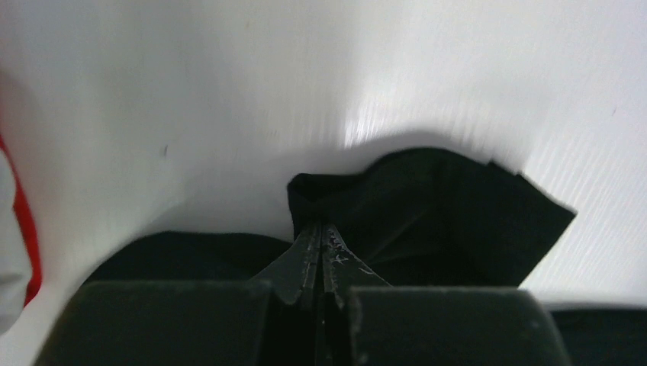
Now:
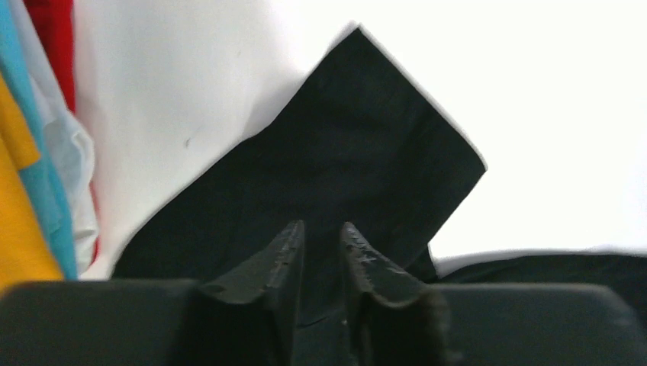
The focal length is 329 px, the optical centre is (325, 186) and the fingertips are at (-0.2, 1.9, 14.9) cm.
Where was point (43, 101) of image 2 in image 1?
out of view
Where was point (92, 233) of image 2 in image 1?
[21, 277]
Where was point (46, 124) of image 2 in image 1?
out of view
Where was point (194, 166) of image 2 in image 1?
[175, 183]
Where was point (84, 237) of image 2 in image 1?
[7, 283]
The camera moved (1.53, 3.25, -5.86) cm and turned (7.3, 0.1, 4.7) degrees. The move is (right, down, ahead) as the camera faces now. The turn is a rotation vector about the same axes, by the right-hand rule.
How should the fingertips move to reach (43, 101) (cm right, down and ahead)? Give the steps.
Match in image 1: out of view, so can't triangulate
Depth by eye ≈ 14.9 cm
Right of the camera ≈ -13.0 cm
Down from the camera ≈ -3.9 cm
From the fingertips = (right, down, depth) - fingertips = (-13.0, -3.9, 14.9) - (-0.2, 1.9, 14.9) = (-12.8, -5.8, 0.0) cm
Between the fingers? no
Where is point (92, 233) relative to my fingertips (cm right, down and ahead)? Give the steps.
Match in image 1: (21, 277)
Lens distortion: small
With the camera's turn undone = (21, 277) rotated by (-7.3, -0.1, -4.7) degrees = (15, 351)
Shift in y = 351 - 233 = 118 px
Pixels from centre = 351 - 186 = 165 px
Depth = (focal length × move down - pixels from centre × move ahead) / shift = (329 × 3.25 - 165 × (-5.86)) / 118 = (1069.25 - (-966.9)) / 118 = 2036.15 / 118 = 17.3 cm
Right of the camera ≈ -12.4 cm
Down from the camera ≈ 2.5 cm
From the fingertips = (right, down, depth) - fingertips = (-12.4, 2.5, 17.3) - (-0.2, 1.9, 14.9) = (-12.2, 0.6, 2.4) cm
Between the fingers? no
